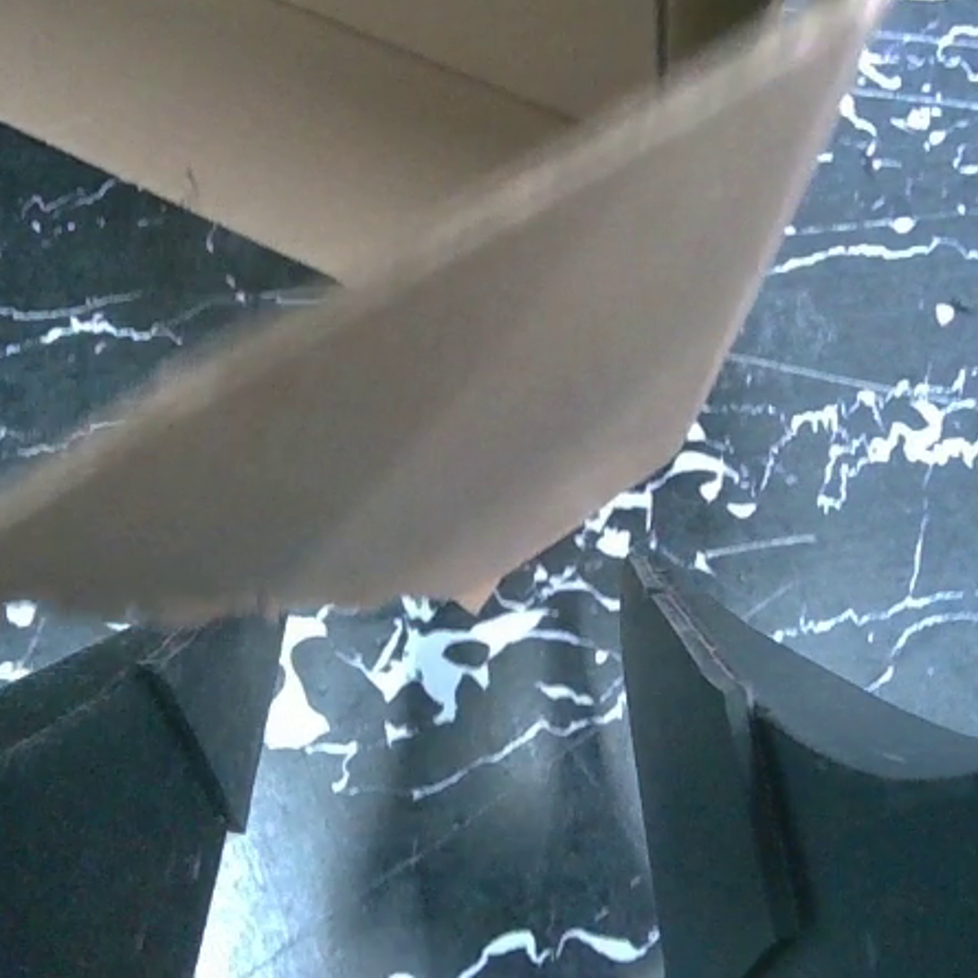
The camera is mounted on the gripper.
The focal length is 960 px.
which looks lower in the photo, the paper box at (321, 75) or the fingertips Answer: the fingertips
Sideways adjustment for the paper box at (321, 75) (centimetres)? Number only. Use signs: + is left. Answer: +3.8
